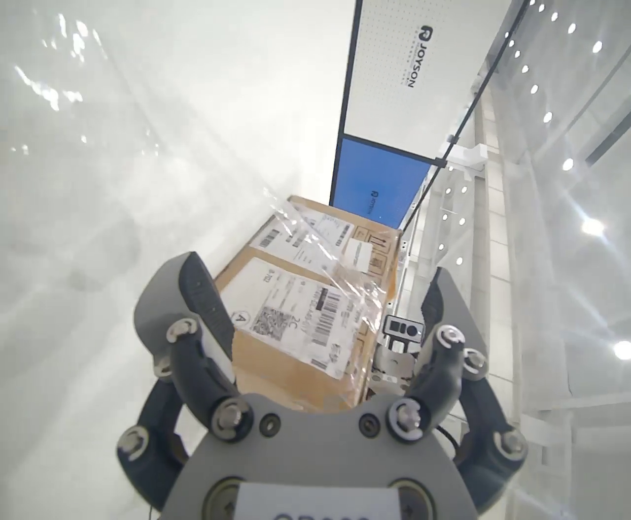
**Which lies at a shorter distance from the camera: the spot at (x=152, y=130) or the spot at (x=365, y=107)?
(A) the spot at (x=152, y=130)
(B) the spot at (x=365, y=107)**
A

**Which lies at a shorter distance from the camera: the spot at (x=351, y=101) or the spot at (x=239, y=144)?
(A) the spot at (x=239, y=144)
(B) the spot at (x=351, y=101)**
A

**Which lies at a shorter distance from the camera: the spot at (x=375, y=321) or the spot at (x=403, y=93)?
(A) the spot at (x=375, y=321)
(B) the spot at (x=403, y=93)**
A

**depth of the spot at (x=349, y=69)
(A) 1.07 m
(B) 1.89 m**
B

**So how far is the spot at (x=239, y=144) from the spot at (x=349, y=69)?
(A) 1.61 m
(B) 2.27 m**
B

**Measure the spot at (x=351, y=101) to the spot at (x=365, y=107), straight line.
(A) 0.28 m
(B) 0.13 m
(C) 0.19 m
(D) 0.09 m**
B

